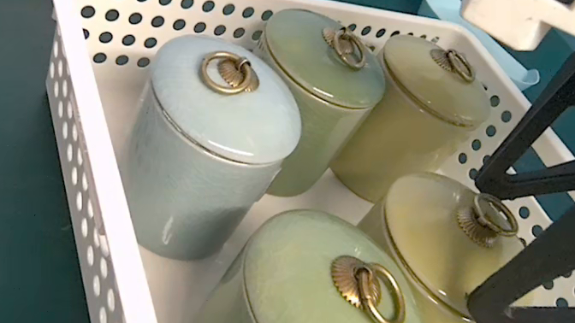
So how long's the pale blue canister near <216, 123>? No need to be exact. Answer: 11 cm
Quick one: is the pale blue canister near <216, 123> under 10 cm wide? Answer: yep
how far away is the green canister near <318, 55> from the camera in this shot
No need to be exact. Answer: 31 cm
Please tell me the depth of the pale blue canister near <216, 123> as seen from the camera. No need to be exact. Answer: 25 cm
